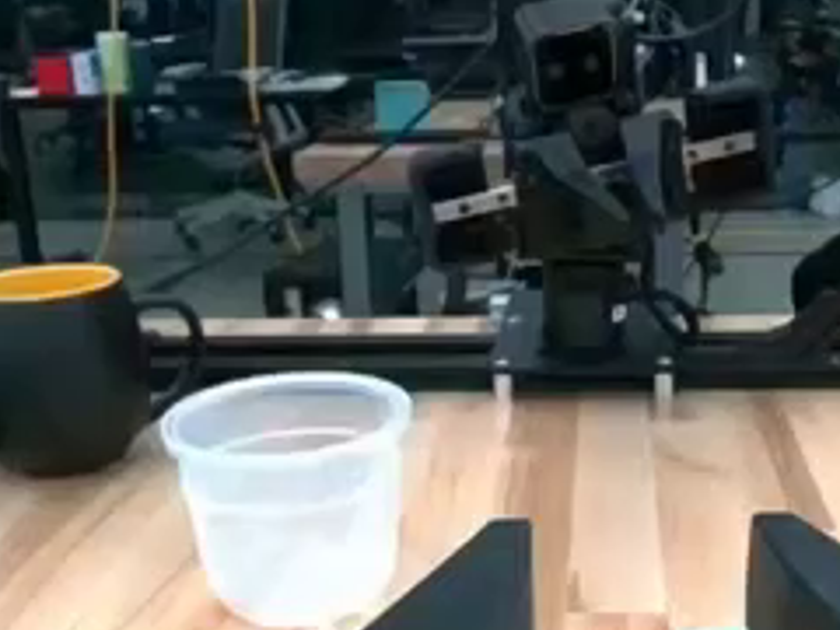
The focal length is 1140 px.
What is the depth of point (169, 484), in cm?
63.1
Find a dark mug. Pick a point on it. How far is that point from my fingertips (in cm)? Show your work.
Where the fingertips would meet: pixel (655, 570), depth ≈ 11.0 cm
Dark mug: pixel (47, 344), depth ≈ 60.8 cm
Ahead = object depth − fingertip depth = 60.8 − 11.0 = 49.8 cm
Right of the fingertips ≈ -28.1 cm
Down from the fingertips ≈ -3.4 cm
Distance = √(ahead² + right² + down²) = √(49.8² + (-28.1)² + (-3.4)²) = 57.3 cm
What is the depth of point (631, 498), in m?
0.604
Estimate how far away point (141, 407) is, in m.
0.666
